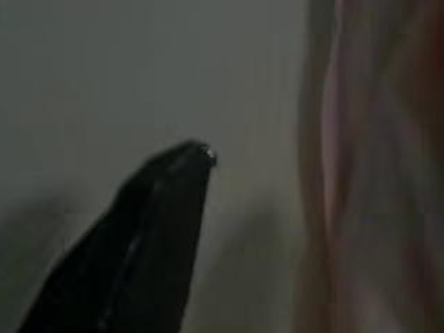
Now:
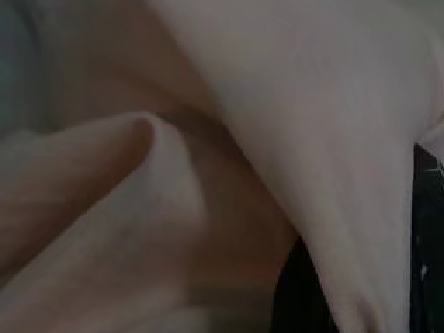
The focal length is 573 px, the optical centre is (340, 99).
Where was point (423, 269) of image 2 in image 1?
on the gripper
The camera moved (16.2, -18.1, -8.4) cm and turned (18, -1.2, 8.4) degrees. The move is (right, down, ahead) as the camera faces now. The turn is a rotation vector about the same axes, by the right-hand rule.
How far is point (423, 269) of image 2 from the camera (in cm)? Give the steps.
Same point in image 1: it moves with the camera, so can't triangulate
Depth ~ 6.8 cm
